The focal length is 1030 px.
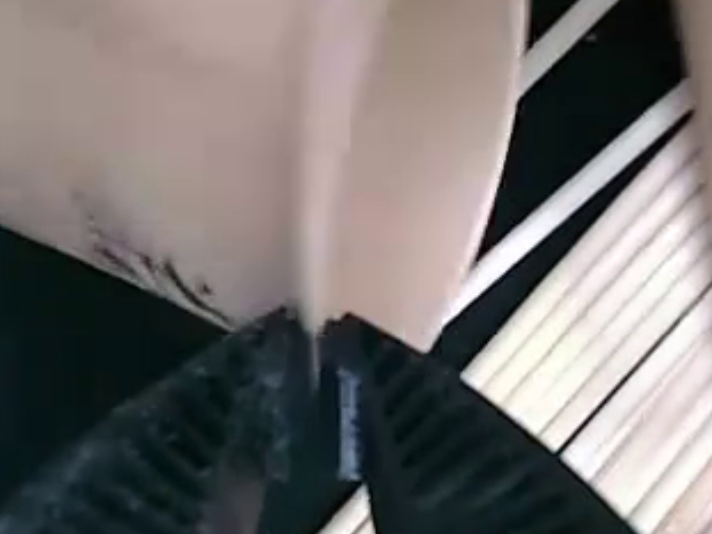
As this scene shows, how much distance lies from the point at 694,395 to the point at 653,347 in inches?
0.57

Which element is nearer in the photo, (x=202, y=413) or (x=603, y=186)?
(x=202, y=413)

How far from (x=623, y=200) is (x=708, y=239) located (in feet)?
0.066

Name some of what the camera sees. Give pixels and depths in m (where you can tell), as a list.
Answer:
- chopsticks (619, 338): 0.222 m
- paper cup (156, 65)

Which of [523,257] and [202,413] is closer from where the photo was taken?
[202,413]

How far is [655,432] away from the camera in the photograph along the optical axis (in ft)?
0.747

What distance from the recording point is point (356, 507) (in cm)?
23.3

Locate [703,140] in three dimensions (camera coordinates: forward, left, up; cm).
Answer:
(19.4, -6.7, 2.4)

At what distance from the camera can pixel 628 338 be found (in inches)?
8.78

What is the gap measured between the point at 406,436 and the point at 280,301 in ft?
0.116

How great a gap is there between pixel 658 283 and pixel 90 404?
124 millimetres

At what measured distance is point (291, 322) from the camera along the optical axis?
138mm

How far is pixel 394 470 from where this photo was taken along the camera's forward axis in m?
0.108

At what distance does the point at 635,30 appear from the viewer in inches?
8.28

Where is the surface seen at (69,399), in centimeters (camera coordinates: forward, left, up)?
(22.3, 6.0, -2.8)

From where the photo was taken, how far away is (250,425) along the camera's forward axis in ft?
0.387

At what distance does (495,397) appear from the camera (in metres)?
0.222
